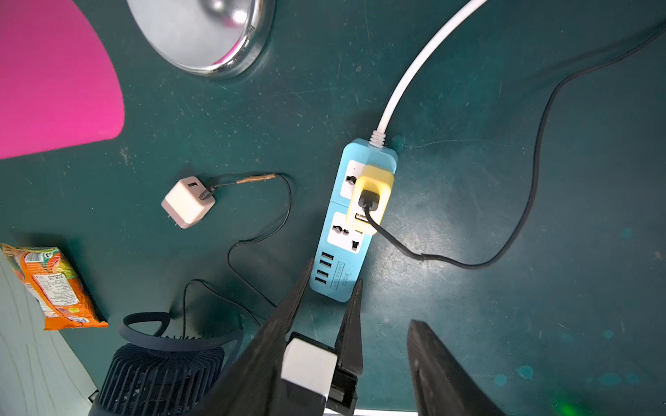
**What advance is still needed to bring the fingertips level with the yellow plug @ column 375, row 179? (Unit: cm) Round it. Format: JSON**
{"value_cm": 10}

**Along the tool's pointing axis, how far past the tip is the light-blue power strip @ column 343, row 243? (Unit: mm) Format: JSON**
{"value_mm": 125}

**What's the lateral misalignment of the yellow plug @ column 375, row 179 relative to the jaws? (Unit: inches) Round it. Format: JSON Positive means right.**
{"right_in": 1}

